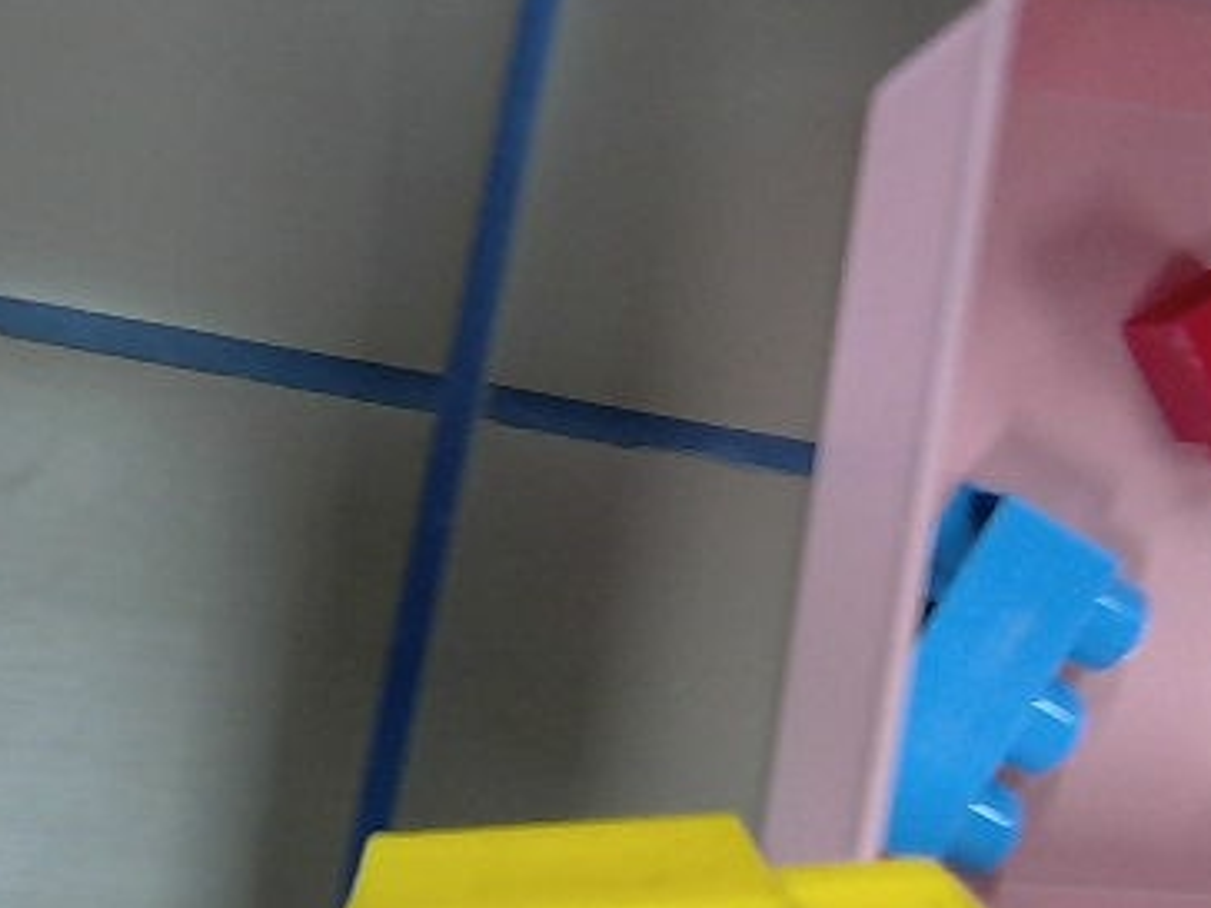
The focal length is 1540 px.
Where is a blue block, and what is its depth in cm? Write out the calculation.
Location: (1029, 597)
Edge pixels: (975, 868), (1054, 521)
Apparent span = √((1054 − 975)² + (868 − 521)²) = 356 px
Physical span ≈ 9.6 cm
Distance = focal length × physical span ÷ apparent span = 1540 × 9.6 ÷ 356 = 41.5 cm
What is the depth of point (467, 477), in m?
0.41
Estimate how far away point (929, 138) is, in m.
0.35
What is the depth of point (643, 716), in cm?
42.5
